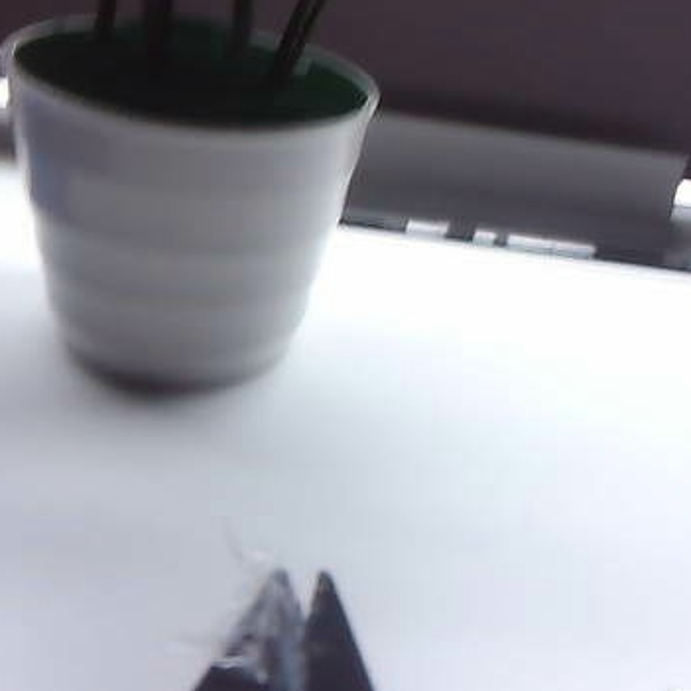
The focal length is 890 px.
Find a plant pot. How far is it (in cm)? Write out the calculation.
Pixel: (182, 229)
Edge pixels: (29, 191), (331, 229)
Size in the image = √((331 − 29)² + (229 − 191)²) = 304 px
True size ≈ 12.6 cm
Distance = focal length × true size ÷ size in the image = 890 × 12.6 ÷ 304 = 36.9 cm
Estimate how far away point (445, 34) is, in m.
0.653
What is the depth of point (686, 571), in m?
0.349
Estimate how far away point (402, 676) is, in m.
0.286
